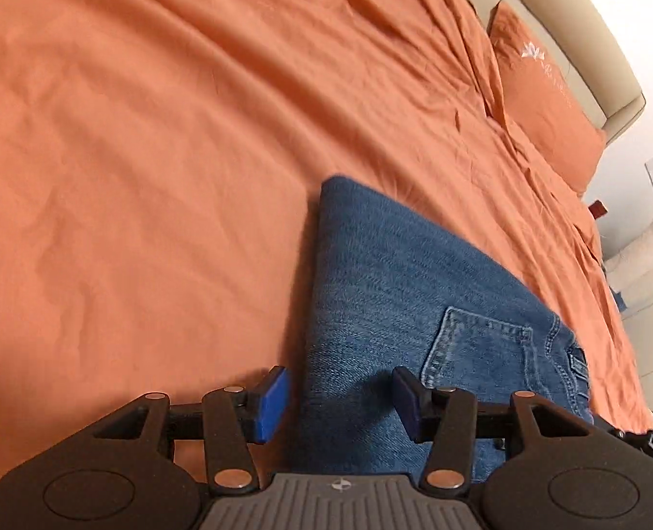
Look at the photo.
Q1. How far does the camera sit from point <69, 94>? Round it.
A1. approximately 14 centimetres

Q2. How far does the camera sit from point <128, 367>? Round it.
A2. approximately 11 centimetres

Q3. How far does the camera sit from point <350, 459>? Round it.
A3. approximately 12 centimetres

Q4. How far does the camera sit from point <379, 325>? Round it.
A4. approximately 16 centimetres

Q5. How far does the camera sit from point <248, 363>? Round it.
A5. approximately 14 centimetres

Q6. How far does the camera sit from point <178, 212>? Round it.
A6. approximately 15 centimetres

